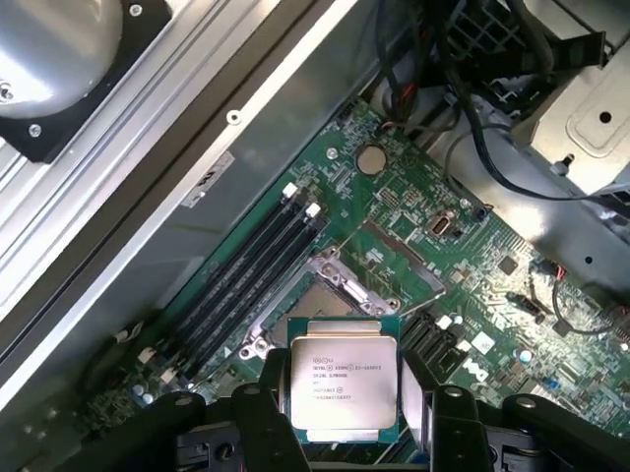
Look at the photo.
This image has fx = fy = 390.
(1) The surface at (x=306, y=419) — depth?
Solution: The depth is 13.5 cm.
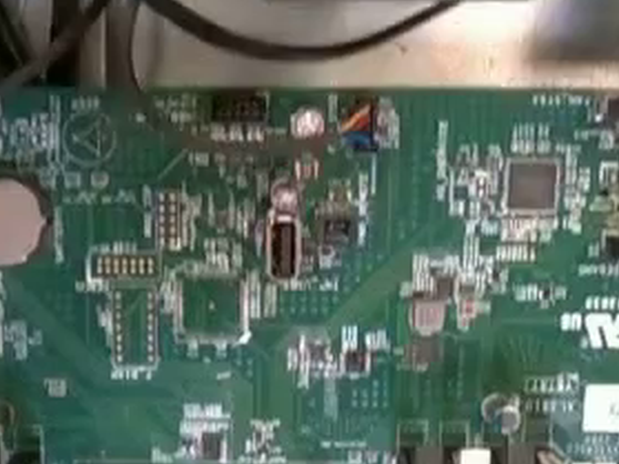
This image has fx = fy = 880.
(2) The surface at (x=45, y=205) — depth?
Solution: The depth is 20.0 cm.
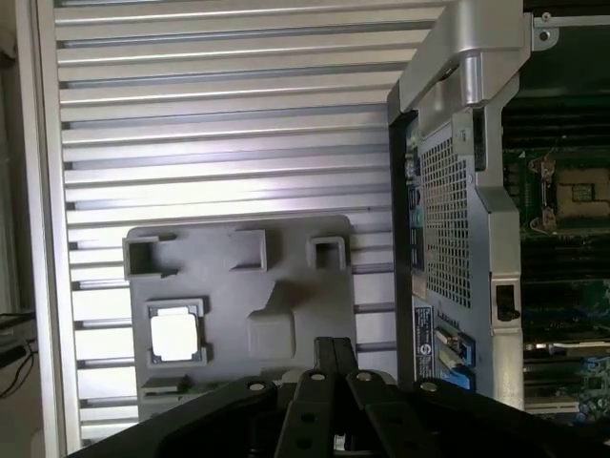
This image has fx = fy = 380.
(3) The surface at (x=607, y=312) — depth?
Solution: The depth is 35.1 cm.
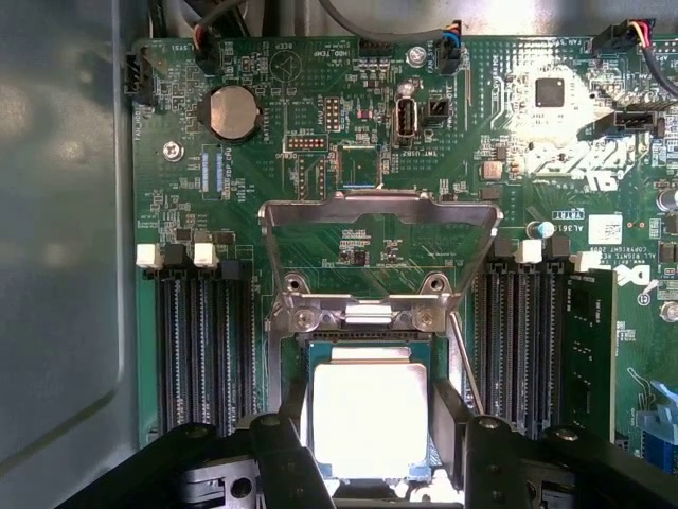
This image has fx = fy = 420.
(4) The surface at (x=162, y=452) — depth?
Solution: The depth is 8.8 cm.
